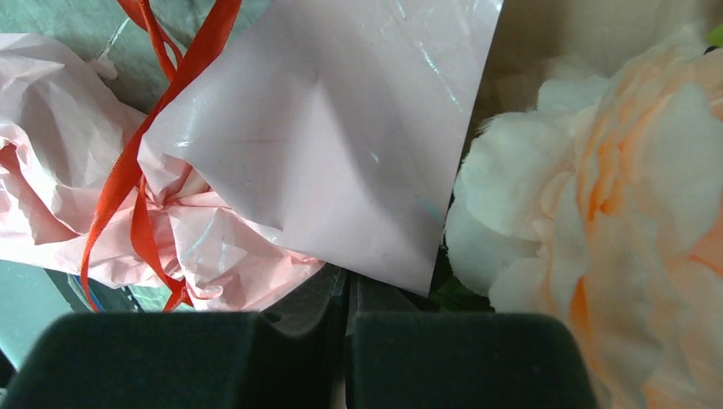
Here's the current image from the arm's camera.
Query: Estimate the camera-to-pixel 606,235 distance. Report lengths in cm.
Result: Around 6.1 cm.
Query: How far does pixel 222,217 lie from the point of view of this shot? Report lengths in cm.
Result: Around 13.3 cm.
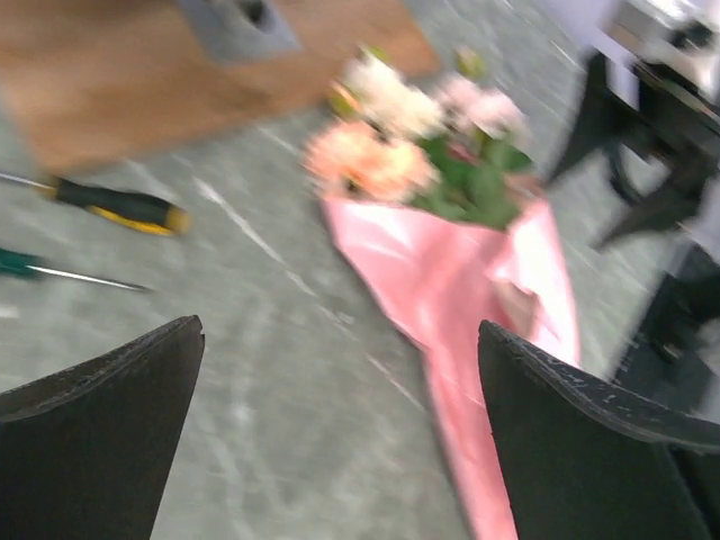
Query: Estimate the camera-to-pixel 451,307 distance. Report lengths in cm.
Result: Around 44.8 cm.
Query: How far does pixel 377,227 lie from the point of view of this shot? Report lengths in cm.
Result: Around 42.4 cm.
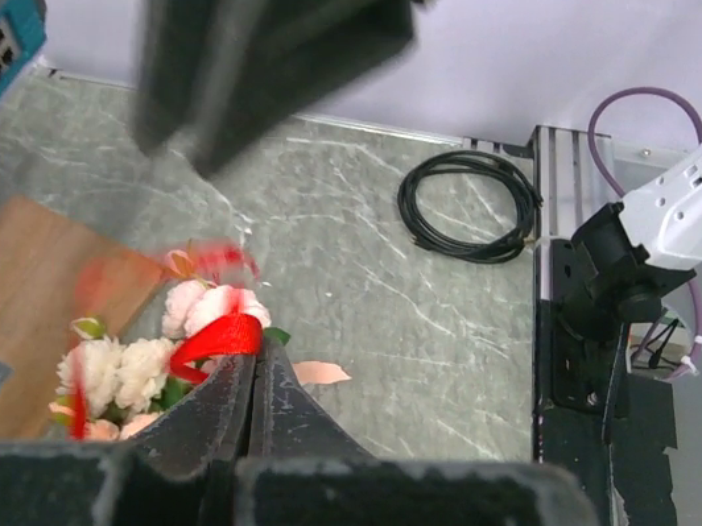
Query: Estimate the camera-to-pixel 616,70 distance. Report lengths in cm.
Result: Around 70.9 cm.
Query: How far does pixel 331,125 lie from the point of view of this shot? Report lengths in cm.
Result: Around 75.7 cm.
